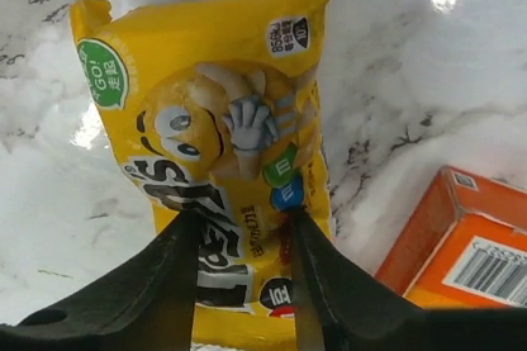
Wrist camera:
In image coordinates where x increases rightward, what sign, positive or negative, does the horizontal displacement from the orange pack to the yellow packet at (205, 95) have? negative
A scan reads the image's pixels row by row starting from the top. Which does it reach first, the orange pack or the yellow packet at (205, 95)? the yellow packet
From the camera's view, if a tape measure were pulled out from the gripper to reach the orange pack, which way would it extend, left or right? right
